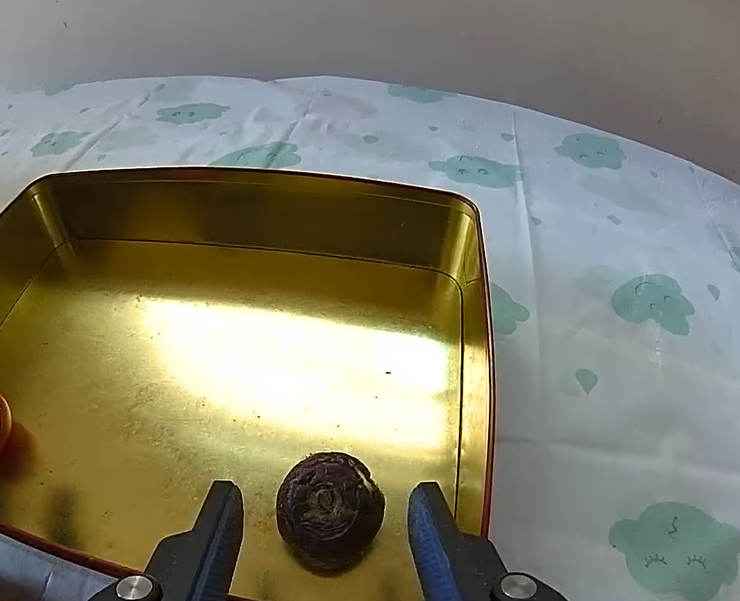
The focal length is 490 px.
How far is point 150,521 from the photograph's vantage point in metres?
0.148

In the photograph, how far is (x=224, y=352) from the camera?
20.4 cm

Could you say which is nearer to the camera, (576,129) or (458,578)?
(458,578)

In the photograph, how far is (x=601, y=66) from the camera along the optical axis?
1.511 ft

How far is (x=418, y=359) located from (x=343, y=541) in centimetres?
9.2

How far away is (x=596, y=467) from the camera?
0.176 metres

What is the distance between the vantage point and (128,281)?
233mm

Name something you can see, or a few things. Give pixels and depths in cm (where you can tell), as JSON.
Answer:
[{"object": "gold metal tray", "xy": [247, 339], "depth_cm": 21.0}, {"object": "dark brown water chestnut", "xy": [328, 511]}]

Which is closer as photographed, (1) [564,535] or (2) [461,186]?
(1) [564,535]

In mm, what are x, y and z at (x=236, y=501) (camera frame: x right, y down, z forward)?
(-31, 47, 104)

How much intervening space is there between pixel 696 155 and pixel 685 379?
0.432 meters

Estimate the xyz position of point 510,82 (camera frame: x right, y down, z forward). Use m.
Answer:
(0.163, -0.253, 0.504)

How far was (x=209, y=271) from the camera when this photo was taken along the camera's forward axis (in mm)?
239

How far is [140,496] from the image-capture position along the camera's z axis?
0.155 m

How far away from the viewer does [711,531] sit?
0.155 metres

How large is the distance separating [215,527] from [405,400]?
0.114 metres

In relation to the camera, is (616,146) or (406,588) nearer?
(406,588)

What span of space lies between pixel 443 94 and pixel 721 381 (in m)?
0.320
